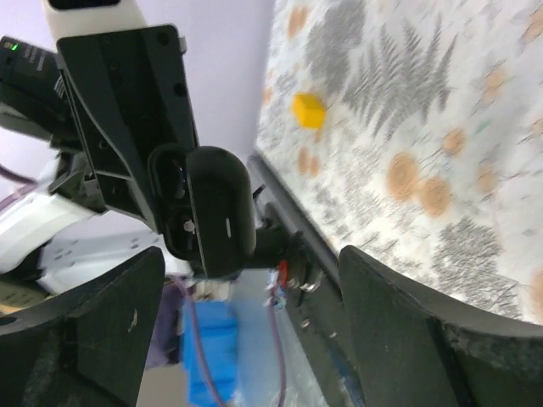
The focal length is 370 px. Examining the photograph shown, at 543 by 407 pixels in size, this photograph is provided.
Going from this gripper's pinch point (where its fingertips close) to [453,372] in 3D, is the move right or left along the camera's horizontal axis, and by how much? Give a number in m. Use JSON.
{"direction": "right", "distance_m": 0.041}

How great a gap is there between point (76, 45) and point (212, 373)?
0.82 metres

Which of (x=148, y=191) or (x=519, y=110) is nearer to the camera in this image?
(x=148, y=191)

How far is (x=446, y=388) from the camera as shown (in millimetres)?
68

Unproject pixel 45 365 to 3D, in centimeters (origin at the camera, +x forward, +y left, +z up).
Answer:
(6.3, 4.1, -2.9)

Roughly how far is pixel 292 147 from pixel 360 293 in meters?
0.44

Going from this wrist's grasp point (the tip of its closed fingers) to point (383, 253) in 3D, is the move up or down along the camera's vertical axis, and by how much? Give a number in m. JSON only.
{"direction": "down", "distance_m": 0.023}

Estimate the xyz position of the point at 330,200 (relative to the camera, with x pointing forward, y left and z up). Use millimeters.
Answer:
(420, -66, 3)

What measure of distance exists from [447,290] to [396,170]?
0.10 meters

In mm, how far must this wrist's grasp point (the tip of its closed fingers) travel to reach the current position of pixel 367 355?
58

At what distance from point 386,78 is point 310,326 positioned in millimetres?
296

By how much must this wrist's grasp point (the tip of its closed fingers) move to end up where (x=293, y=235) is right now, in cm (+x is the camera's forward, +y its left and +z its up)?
(36.0, -3.8, -2.4)

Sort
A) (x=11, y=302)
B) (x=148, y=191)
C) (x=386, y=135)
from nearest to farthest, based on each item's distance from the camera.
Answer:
1. (x=148, y=191)
2. (x=386, y=135)
3. (x=11, y=302)

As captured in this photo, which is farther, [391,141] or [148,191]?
[391,141]

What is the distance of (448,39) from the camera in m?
0.26

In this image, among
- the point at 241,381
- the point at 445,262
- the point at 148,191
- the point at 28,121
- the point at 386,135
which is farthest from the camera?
the point at 241,381

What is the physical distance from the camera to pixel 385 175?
321mm

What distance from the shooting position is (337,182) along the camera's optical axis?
406mm

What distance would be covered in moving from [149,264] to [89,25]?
0.537 feet

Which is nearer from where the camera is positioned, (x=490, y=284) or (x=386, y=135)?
(x=490, y=284)

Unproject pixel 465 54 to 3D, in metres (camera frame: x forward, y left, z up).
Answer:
(0.241, -0.124, 0.096)

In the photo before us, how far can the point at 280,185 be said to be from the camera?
59.7 cm

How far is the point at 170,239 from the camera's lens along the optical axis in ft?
0.58

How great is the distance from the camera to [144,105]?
0.22 metres

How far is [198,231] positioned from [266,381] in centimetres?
57.4

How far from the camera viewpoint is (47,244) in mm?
477

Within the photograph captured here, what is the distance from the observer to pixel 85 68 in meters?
0.20
